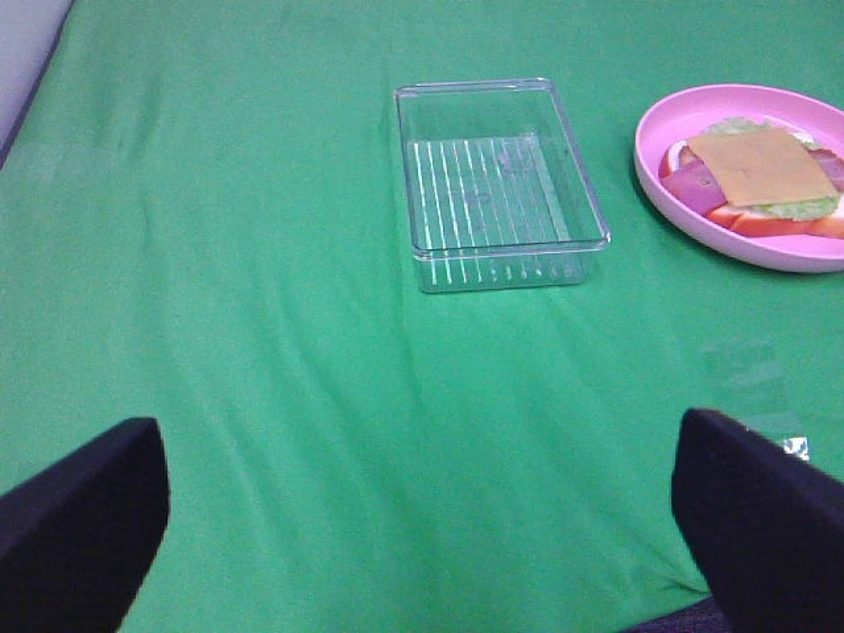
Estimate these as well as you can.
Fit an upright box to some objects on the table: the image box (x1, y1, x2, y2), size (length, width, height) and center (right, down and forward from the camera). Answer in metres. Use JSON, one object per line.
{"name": "clear plastic container", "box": [394, 78, 609, 293], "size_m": [0.193, 0.132, 0.046], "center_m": [0.054, -0.106, 0.504]}

